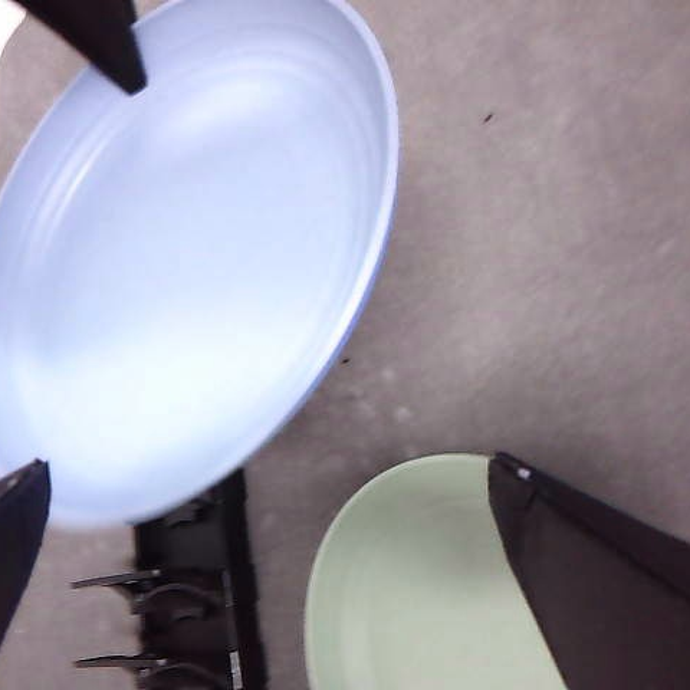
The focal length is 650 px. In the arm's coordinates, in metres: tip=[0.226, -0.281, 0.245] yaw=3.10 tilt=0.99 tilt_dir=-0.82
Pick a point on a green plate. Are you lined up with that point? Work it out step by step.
Green plate: pixel (417, 590)
Spot straight below the gripper: (667, 502)
Gap right in the image: about -0.129 m
Gap up in the image: about -0.043 m
Image right, in the arm's axes = (cos(yaw), sin(yaw)) = (cos(3.10), sin(3.10)) = (-0.999, 0.042)
Image up, in the arm's axes = (-sin(yaw), cos(yaw)) = (-0.042, -0.999)
Move = gap right * image right + gap up * image up = -0.129 * (-0.999, 0.042) + (-0.043) * (-0.042, -0.999) = (0.131, 0.038) m
Goal = tip + move = (0.226, -0.281) + (0.131, 0.038) = (0.357, -0.243) m
Distance to move = sqrt(0.131^2 + 0.038^2) = 0.136 m
Lined up (within 0.02 m)? 0.136 >= 0.02, so no
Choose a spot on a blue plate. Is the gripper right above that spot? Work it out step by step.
Blue plate: pixel (173, 260)
Spot straight below the gripper: (667, 502)
Gap right in the image: about -0.114 m
Gap up in the image: about 0.097 m
Image right, in the arm's axes = (cos(yaw), sin(yaw)) = (cos(3.10), sin(3.10)) = (-0.999, 0.042)
Image up, in the arm's axes = (-sin(yaw), cos(yaw)) = (-0.042, -0.999)
Move = gap right * image right + gap up * image up = -0.114 * (-0.999, 0.042) + 0.097 * (-0.042, -0.999) = (0.110, -0.102) m
Goal = tip + move = (0.226, -0.281) + (0.110, -0.102) = (0.336, -0.383) m
Distance to move = sqrt(0.110^2 + (-0.102)^2) = 0.150 m
Lined up (within 0.02 m)? 0.150 >= 0.02, so no
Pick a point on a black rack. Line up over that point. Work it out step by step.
Black rack: pixel (189, 590)
Spot straight below the gripper: (667, 502)
Gap right in the image: about -0.289 m
Gap up in the image: about -0.050 m
Image right, in the arm's axes = (cos(yaw), sin(yaw)) = (cos(3.10), sin(3.10)) = (-0.999, 0.042)
Image up, in the arm's axes = (-sin(yaw), cos(yaw)) = (-0.042, -0.999)
Move = gap right * image right + gap up * image up = -0.289 * (-0.999, 0.042) + (-0.050) * (-0.042, -0.999) = (0.291, 0.038) m
Goal = tip + move = (0.226, -0.281) + (0.291, 0.038) = (0.517, -0.243) m
Distance to move = sqrt(0.291^2 + 0.038^2) = 0.293 m
Lined up already (within 0.02 m)? 0.293 >= 0.02, so no
